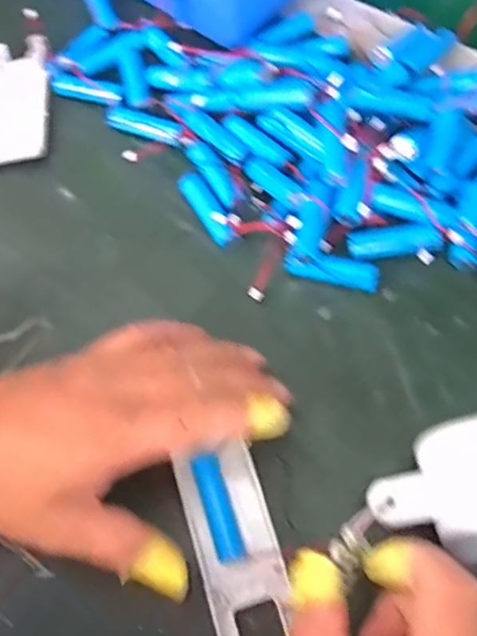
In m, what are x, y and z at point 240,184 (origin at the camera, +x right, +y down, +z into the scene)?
(0.001, -0.084, 0.380)

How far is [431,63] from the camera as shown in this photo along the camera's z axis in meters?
0.385

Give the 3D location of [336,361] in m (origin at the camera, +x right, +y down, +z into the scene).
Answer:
(0.053, 0.023, 0.342)

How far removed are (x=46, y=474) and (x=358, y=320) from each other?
18.3cm

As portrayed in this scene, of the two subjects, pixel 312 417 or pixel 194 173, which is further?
pixel 194 173

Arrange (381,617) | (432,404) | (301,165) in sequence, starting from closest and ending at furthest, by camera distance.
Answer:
(381,617) < (432,404) < (301,165)

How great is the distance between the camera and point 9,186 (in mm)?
405

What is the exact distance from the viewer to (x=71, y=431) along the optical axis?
0.269 m

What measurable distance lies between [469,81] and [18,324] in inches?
12.25

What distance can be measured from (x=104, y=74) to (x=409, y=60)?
204mm

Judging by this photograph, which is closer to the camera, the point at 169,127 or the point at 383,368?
the point at 383,368

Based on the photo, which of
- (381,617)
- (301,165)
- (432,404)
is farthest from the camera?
(301,165)

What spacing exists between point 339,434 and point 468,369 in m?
0.077

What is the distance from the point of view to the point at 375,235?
0.354m

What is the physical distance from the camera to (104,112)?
1.347ft

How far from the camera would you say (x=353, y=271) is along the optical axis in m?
0.346

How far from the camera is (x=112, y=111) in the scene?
1.336 ft

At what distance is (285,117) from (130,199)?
0.109 metres

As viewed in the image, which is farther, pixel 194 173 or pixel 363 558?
pixel 194 173

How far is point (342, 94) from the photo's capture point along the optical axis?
0.377 metres

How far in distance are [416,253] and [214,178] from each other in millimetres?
129

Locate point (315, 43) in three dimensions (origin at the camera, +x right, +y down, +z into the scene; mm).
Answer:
(52, -186, 407)

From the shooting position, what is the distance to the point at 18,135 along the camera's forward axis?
1.327 feet
